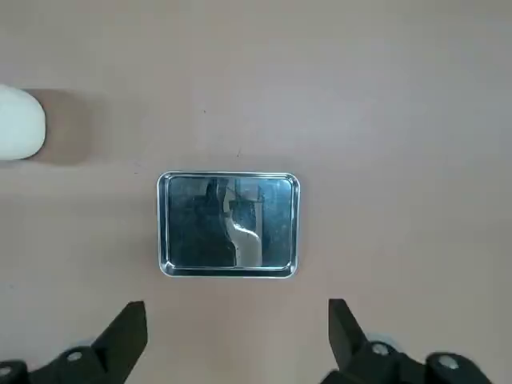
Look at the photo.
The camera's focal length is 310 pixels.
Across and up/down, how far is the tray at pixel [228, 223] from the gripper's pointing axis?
4.8 cm to the left / 5.4 cm down
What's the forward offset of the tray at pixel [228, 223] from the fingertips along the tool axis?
about 43.5 cm
